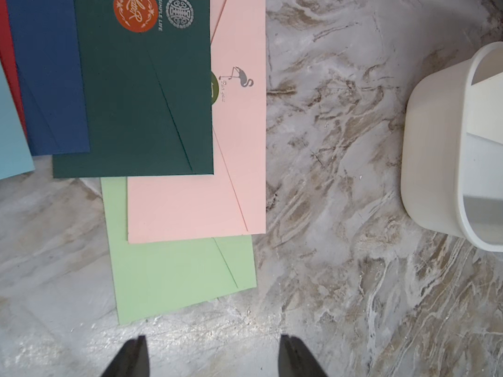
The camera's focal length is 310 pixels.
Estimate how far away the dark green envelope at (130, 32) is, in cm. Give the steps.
Actual span ≈ 9.2 cm
Edges: (78, 32), (208, 32)
Span in pixels = 208 - 78 = 130 px
Distance from the camera = focal length · actual span / span in pixels = 310 · 9.2 / 130 = 21.9 cm
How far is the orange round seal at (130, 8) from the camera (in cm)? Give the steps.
Actual span ≈ 3.0 cm
Edges: (114, 8), (157, 8)
Span in pixels = 157 - 114 = 43 px
Distance from the camera = focal length · actual span / span in pixels = 310 · 3.0 / 43 = 21.6 cm
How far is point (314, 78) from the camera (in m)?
0.28
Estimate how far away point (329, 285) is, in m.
0.28
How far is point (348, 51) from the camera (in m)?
0.29
